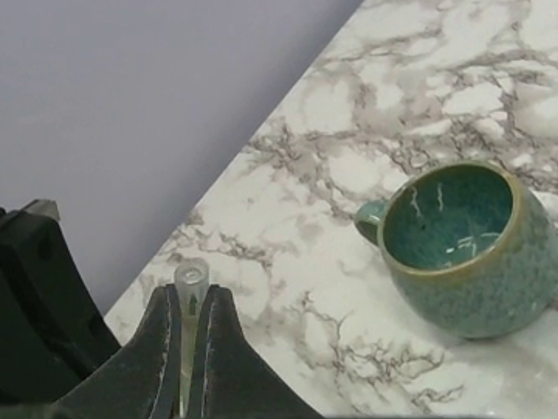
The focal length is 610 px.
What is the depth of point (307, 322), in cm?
51.9
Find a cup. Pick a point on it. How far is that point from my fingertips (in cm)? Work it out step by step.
Where the fingertips would meet: at (196, 306), depth ≈ 14.9 cm
Cup: at (493, 277), depth ≈ 35.2 cm
Forward = object depth − fingertip depth = 35.2 − 14.9 = 20.3 cm
Right of the fingertips ≈ 16.4 cm
Down from the fingertips ≈ 1.0 cm
Straight-line distance = √(forward² + right² + down²) = √(20.3² + 16.4² + 1.0²) = 26.1 cm
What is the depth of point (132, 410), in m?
0.08
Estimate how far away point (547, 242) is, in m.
0.36
